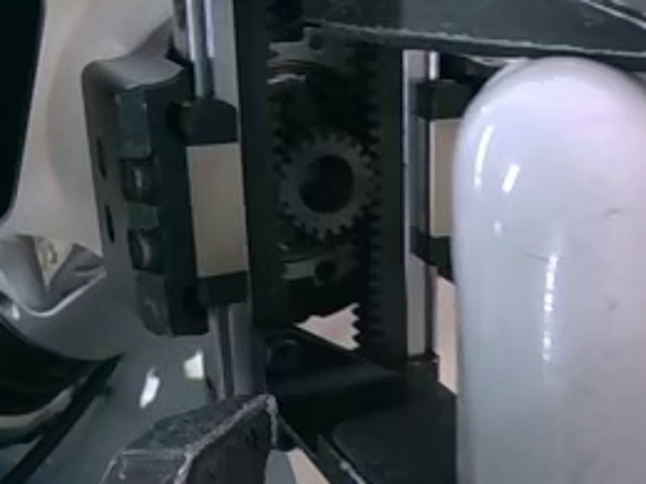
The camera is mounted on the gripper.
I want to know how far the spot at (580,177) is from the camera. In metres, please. around 0.07 m
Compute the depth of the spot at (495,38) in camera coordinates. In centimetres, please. around 9 cm
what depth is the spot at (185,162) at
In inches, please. around 5 in
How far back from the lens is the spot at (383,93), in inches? around 6 in
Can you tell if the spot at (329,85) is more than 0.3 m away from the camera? nope
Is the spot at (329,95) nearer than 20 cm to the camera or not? yep
